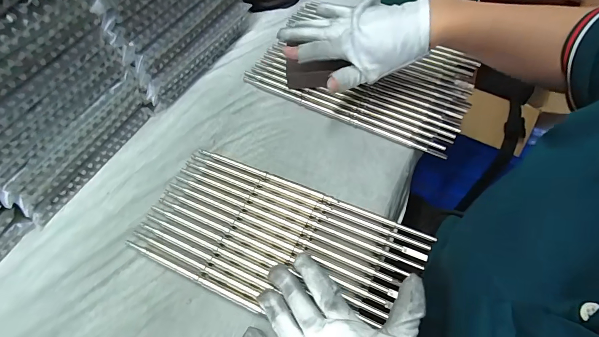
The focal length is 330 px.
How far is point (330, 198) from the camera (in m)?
0.336
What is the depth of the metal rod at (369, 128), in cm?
39.0
